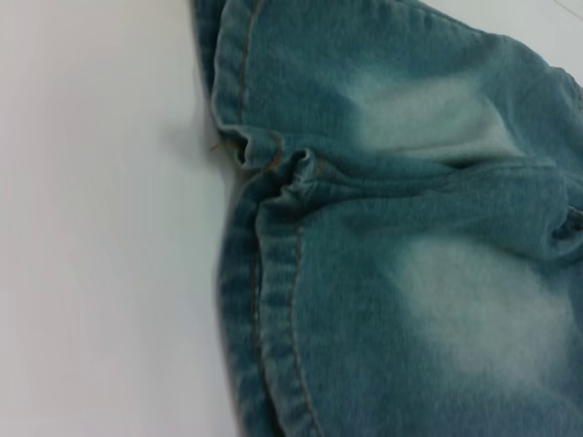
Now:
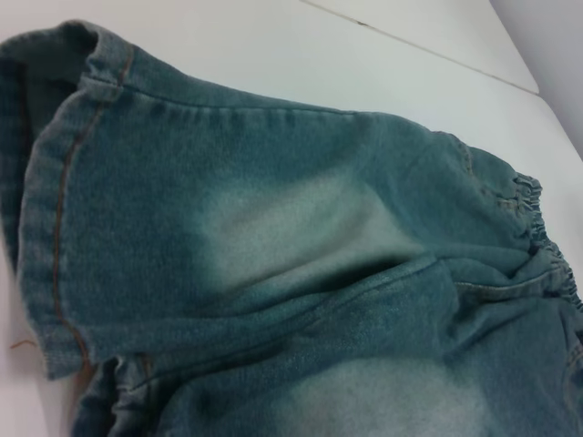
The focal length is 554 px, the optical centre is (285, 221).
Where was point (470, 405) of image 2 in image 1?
[561, 312]
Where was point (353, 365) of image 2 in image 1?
[465, 246]
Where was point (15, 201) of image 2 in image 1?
[211, 37]
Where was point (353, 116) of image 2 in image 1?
[481, 34]
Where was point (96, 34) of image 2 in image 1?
out of view
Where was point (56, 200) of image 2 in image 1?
[242, 42]
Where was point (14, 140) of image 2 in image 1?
out of view
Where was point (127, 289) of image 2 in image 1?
[290, 130]
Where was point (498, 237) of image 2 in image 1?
out of view
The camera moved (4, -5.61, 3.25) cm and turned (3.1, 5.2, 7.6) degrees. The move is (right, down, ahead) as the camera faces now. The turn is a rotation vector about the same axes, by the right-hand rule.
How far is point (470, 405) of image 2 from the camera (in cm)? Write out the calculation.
Match in image 1: (561, 312)
Lens distortion: small
Corrected for the turn = (561, 312) rotated by (-3.1, -5.2, -7.6) degrees = (514, 306)
Disparity in y = 306 - 405 = -99 px
Pixels from centre = 306 - 221 = 85 px
Depth = (focal length * move down - pixels from centre * move ahead) / disparity = (554 * (-5.61) - 85 * 3.25) / (-99) = (-3107.94 - 276.25) / (-99) = -3384.19 / (-99) = 34.2 cm
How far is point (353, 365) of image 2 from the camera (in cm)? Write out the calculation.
Match in image 1: (465, 246)
Lens distortion: small
Corrected for the turn = (465, 246) rotated by (-3.1, -5.2, -7.6) degrees = (415, 255)
Disparity in y = 255 - 365 = -110 px
Pixels from centre = 255 - 221 = 34 px
Depth = (focal length * move down - pixels from centre * move ahead) / disparity = (554 * (-5.61) - 34 * 3.25) / (-110) = (-3107.94 - 110.5) / (-110) = -3218.44 / (-110) = 29.3 cm
